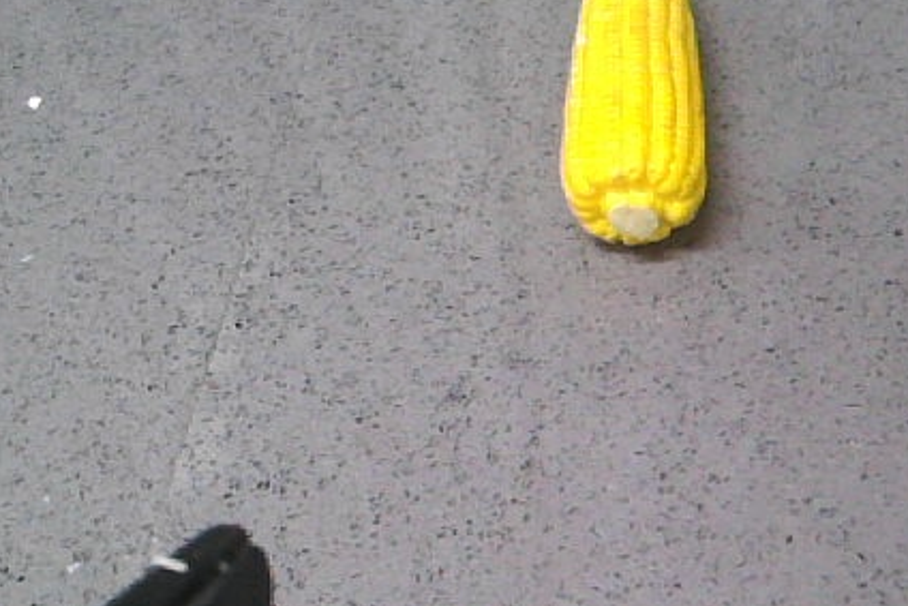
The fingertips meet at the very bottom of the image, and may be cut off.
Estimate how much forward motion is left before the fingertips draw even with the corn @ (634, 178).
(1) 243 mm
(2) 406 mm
1
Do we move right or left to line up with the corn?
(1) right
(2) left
1
